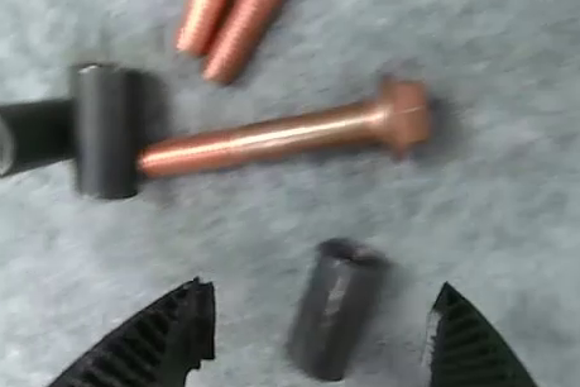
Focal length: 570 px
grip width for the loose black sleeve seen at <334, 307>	1.8 cm.
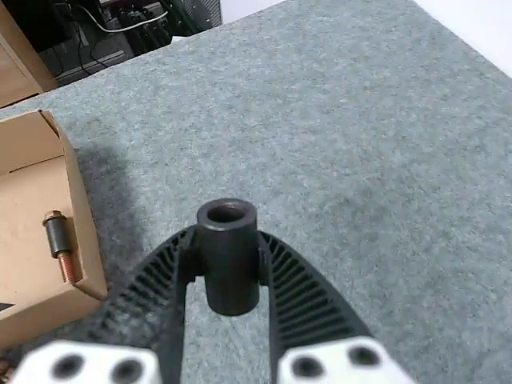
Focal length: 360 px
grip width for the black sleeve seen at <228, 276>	2.0 cm.
